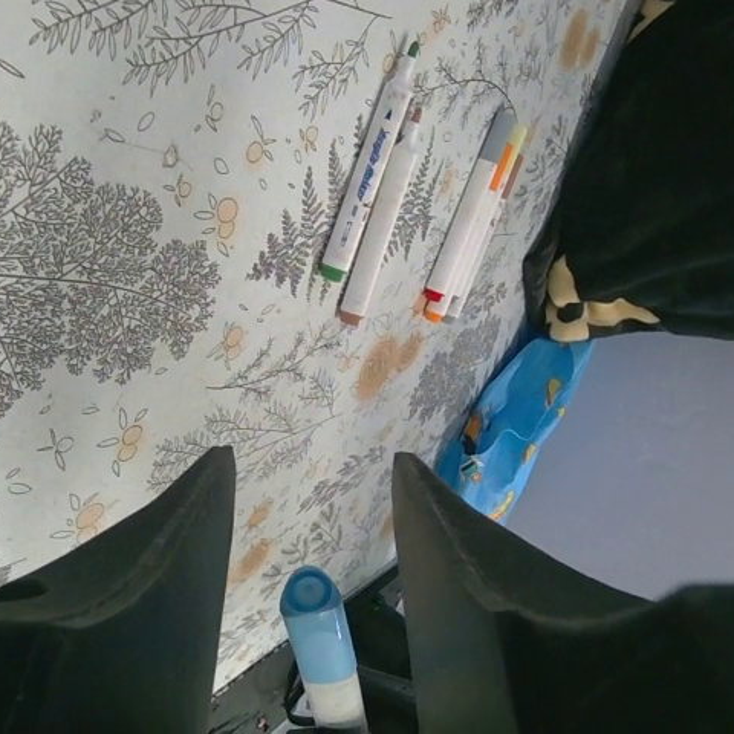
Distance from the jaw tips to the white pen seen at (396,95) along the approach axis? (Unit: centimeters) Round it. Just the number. 20
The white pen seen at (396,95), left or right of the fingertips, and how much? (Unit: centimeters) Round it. right 3
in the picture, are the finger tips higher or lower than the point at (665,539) higher
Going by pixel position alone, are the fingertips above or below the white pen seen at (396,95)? below
